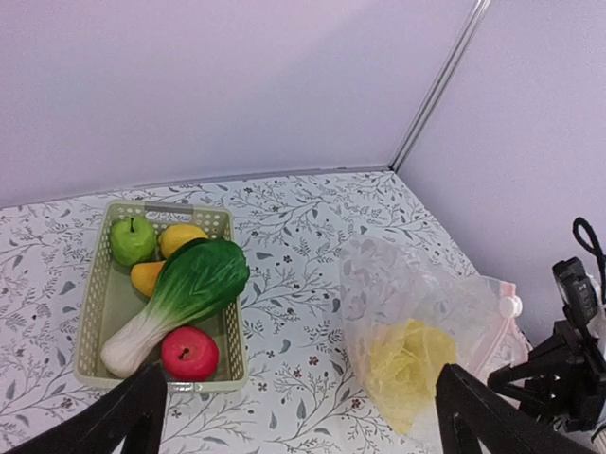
<question>What side-to-side motion aligns the claw with the red fruit seen at (190, 352)?</question>
<answer>left: 136 millimeters</answer>
<question>how much left or right till im lined up with the small yellow fruit seen at (180, 234)</question>
<answer>left: 190 millimeters</answer>
<question>If I wanted my jaws lined up with the green apple seen at (133, 234), how far would I slide sideways?</question>
<answer>left: 254 millimeters</answer>
<question>How far from the camera would you say the green apple seen at (133, 234) is?</question>
<answer>448 millimeters</answer>
